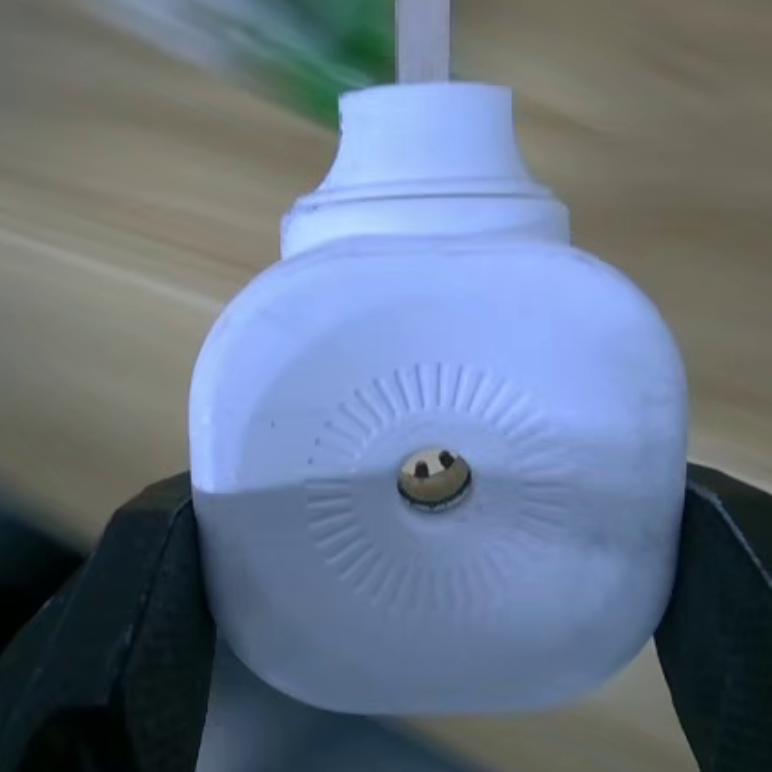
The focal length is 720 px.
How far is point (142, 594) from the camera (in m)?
0.067
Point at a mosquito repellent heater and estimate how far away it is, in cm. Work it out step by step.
Position in the image: (436, 410)
Opposite edges: (206, 341), (674, 341)
Size in pixels = 674 − 206 = 468 px
Actual size ≈ 5.2 cm
Distance from the camera = focal length × actual size / size in pixels = 720 × 5.2 / 468 = 8.0 cm
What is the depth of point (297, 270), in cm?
7.8
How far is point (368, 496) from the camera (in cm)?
8.1
